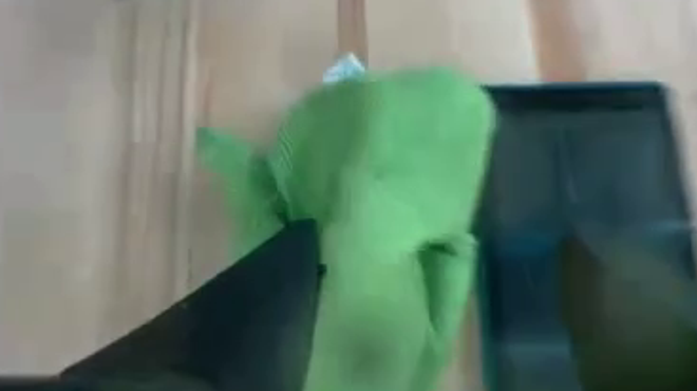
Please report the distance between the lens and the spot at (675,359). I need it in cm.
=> About 6.7 centimeters from the camera.
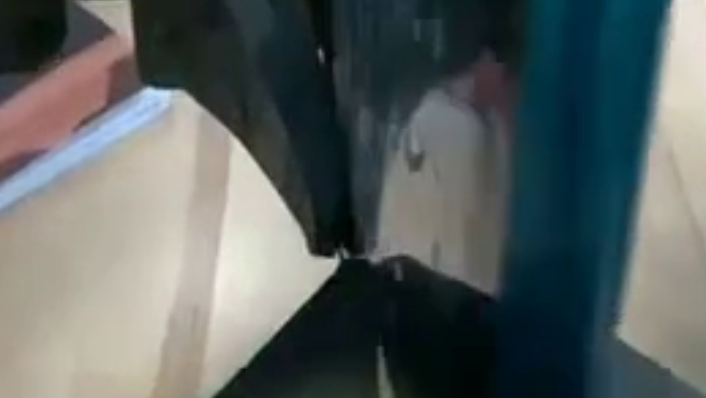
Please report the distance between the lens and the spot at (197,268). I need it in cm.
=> About 34.6 centimeters from the camera.
